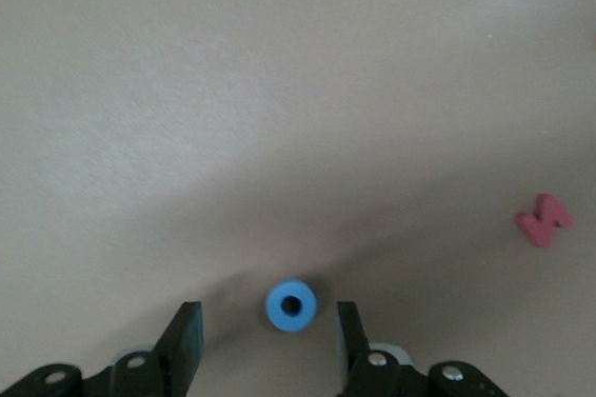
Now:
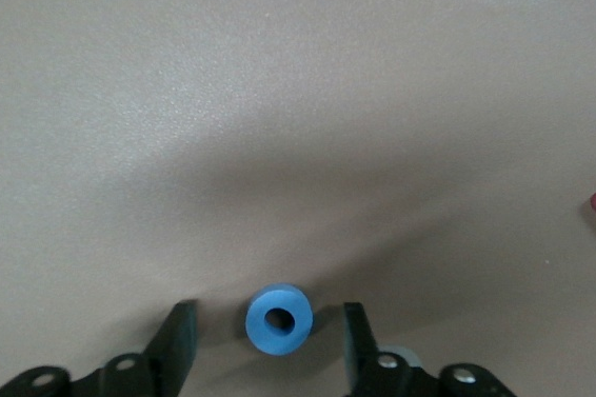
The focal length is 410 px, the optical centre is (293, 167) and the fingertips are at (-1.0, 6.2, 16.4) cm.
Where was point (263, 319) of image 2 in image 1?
[278, 304]
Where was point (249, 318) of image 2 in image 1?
[267, 303]
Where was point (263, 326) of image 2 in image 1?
[279, 310]
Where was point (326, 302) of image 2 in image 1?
[327, 292]
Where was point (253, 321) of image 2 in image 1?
[271, 305]
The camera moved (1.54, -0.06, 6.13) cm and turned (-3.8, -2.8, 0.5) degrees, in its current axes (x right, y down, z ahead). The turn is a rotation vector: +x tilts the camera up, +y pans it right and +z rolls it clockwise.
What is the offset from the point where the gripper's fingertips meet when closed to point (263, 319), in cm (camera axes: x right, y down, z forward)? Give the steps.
In image 1: (278, 304)
Lens distortion: small
With the camera's turn undone = (278, 304) rotated by (3.8, 2.8, -0.5) degrees = (299, 274)
Disparity in y = 274 - 319 = -45 px
Pixels from centre = 274 - 167 = 107 px
Depth = (focal length * move down - pixels from centre * move ahead) / disparity = (410 * (-0.06) - 107 * 6.13) / (-45) = (-24.6 - 655.91) / (-45) = -680.51 / (-45) = 15.1 cm
Right of the camera = (x - centre x) * depth / focal length = (263 - 293) * 15.1 / 410 = -1.1 cm
Down from the camera = (y - centre y) * depth / focal length = (319 - 167) * 15.1 / 410 = 5.6 cm
From the fingertips = (right, down, depth) - fingertips = (-1.1, 5.6, 15.1) - (-1.0, 6.2, 16.4) = (-0.1, -0.6, -1.3) cm
Between the fingers? yes
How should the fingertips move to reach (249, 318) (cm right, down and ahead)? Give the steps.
In image 1: (267, 303)
Lens distortion: small
With the camera's turn undone = (267, 303) rotated by (3.8, 2.8, -0.5) degrees = (288, 273)
Disparity in y = 273 - 318 = -45 px
Pixels from centre = 273 - 167 = 106 px
Depth = (focal length * move down - pixels from centre * move ahead) / disparity = (410 * (-0.06) - 106 * 6.13) / (-45) = (-24.6 - 649.78) / (-45) = -674.38 / (-45) = 15.0 cm
Right of the camera = (x - centre x) * depth / focal length = (249 - 293) * 15.0 / 410 = -1.6 cm
Down from the camera = (y - centre y) * depth / focal length = (318 - 167) * 15.0 / 410 = 5.5 cm
From the fingertips = (right, down, depth) - fingertips = (-1.6, 5.5, 15.0) - (-1.0, 6.2, 16.4) = (-0.6, -0.7, -1.4) cm
Between the fingers? yes
